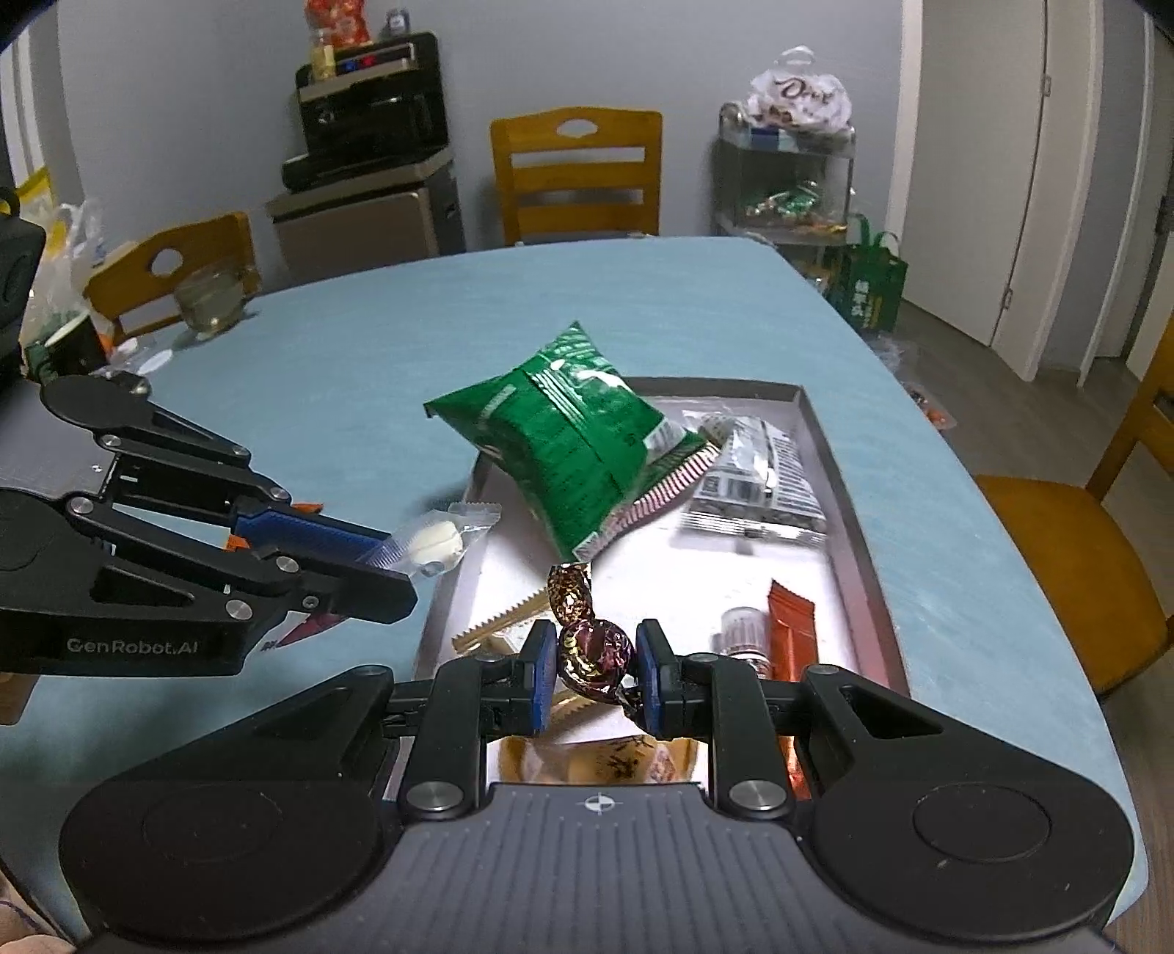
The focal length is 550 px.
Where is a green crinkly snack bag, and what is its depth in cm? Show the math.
Position in the image: (577, 439)
Opposite edges: (512, 476), (617, 372)
Span in pixels = sqrt((617 - 512)^2 + (476 - 372)^2) = 148 px
Actual span ≈ 7.2 cm
Distance from the camera = focal length * actual span / span in pixels = 550 * 7.2 / 148 = 26.8 cm
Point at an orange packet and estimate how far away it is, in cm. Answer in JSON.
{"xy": [792, 614], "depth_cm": 23.8}
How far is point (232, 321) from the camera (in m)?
0.600
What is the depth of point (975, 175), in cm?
166.2
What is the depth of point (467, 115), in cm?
119.7
